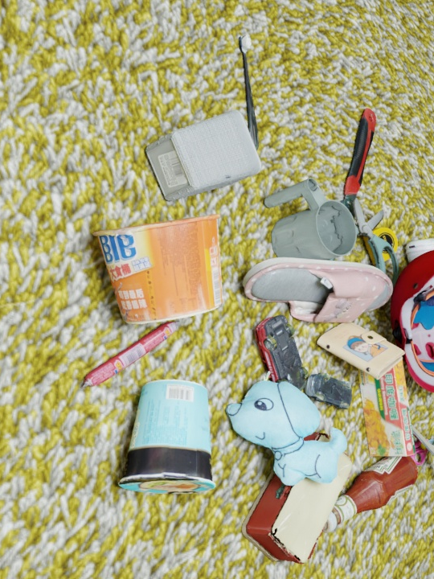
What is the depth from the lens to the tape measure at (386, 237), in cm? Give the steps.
Edge pixels: (376, 227), (388, 259)
True size across the line of sight ≈ 5.7 cm
Apparent size = √((388 - 376)² + (259 - 227)²) = 34 px
Focal length ≈ 740 px
Depth = focal length · true size / apparent size = 740 · 5.7 / 34 = 124.1 cm
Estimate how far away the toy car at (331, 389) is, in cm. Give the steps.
Edge pixels: (306, 383), (351, 398)
True size across the line of sight ≈ 7.3 cm
Apparent size = √((351 - 306)² + (398 - 383)²) = 47 px
Depth = focal length · true size / apparent size = 740 · 7.3 / 47 = 114.9 cm
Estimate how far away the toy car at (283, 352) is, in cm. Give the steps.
Edge pixels: (276, 315), (300, 388)
True size across the line of sight ≈ 11.0 cm
Apparent size = √((300 - 276)² + (388 - 315)²) = 77 px
Depth = focal length · true size / apparent size = 740 · 11.0 / 77 = 105.7 cm
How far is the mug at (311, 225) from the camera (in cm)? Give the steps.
Edge pixels: (272, 231), (358, 231)
True size across the line of sight ≈ 12.7 cm
Apparent size = 358 - 272 = 86 px
Depth = focal length · true size / apparent size = 740 · 12.7 / 86 = 109.3 cm
